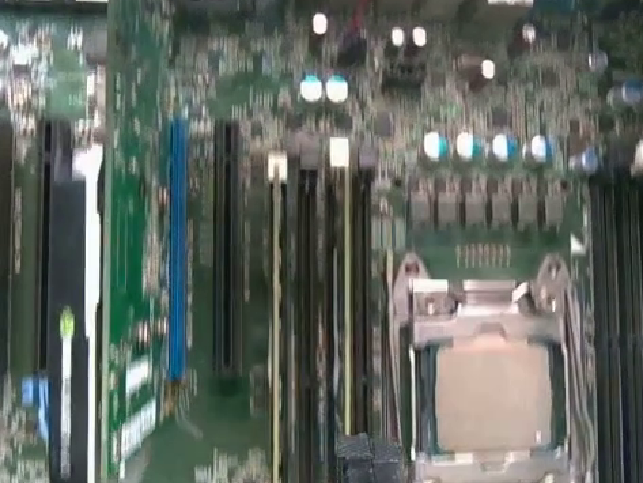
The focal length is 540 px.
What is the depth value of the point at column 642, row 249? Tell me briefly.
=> Its depth is about 20.8cm.
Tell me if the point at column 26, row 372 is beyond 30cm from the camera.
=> no
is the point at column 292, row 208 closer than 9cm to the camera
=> no
